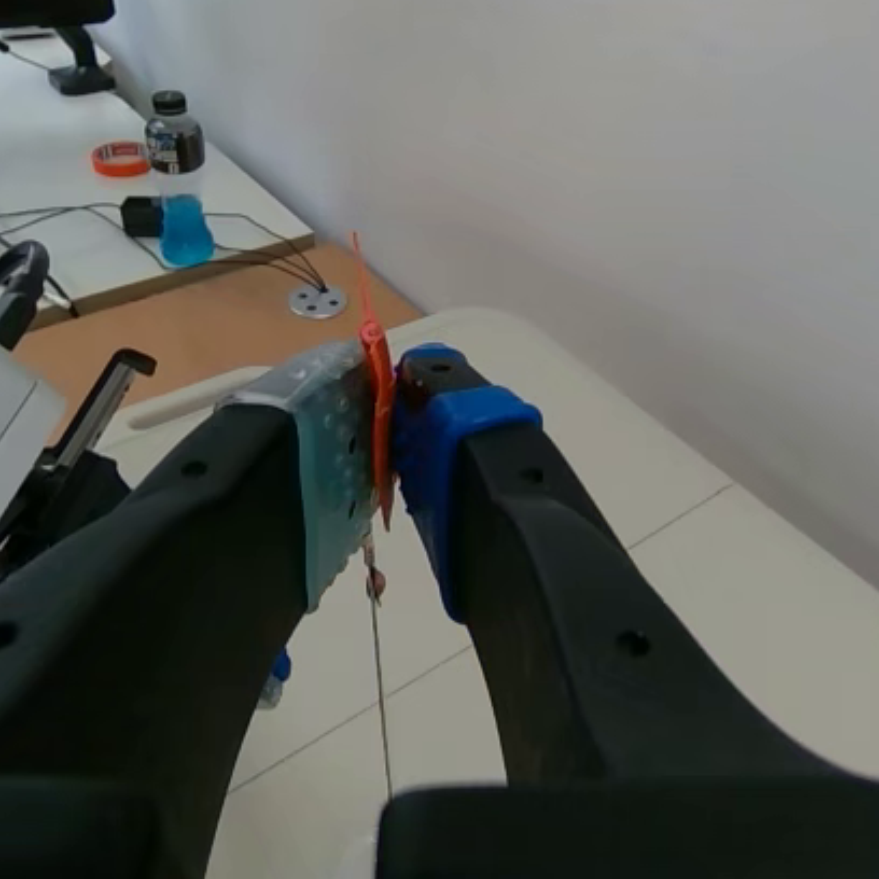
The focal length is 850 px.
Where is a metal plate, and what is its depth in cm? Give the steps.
Location: (311, 302)
Edges: (289, 301), (347, 301)
Apparent size = 347 - 289 = 58 px
True size: about 7.4 cm
Depth = focal length * true size / apparent size = 850 * 7.4 / 58 = 108.4 cm
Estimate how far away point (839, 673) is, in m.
0.461
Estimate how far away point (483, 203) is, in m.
0.918
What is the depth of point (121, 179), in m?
1.269
